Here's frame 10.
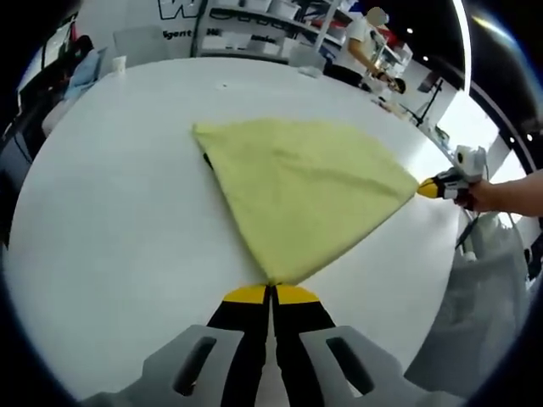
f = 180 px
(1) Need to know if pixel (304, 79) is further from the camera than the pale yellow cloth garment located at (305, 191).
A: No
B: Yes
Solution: B
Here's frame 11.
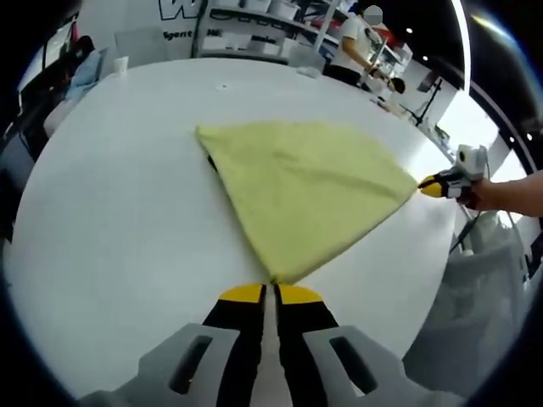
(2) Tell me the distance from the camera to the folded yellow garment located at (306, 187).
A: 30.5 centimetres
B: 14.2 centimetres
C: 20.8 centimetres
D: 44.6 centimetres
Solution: C
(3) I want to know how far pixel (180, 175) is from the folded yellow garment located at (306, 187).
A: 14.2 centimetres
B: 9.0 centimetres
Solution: A
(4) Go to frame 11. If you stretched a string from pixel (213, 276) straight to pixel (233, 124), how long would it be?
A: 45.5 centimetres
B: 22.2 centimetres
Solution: B
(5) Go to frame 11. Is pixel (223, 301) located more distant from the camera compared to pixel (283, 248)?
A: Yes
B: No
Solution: B
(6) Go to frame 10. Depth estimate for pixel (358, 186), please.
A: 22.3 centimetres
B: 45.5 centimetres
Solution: A
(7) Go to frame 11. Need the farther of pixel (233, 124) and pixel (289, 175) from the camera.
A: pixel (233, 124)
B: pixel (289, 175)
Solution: A
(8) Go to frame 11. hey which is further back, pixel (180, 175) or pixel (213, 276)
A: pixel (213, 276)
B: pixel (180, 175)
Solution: B
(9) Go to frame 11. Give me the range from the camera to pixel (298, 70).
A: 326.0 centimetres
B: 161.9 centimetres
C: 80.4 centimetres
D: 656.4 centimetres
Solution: C
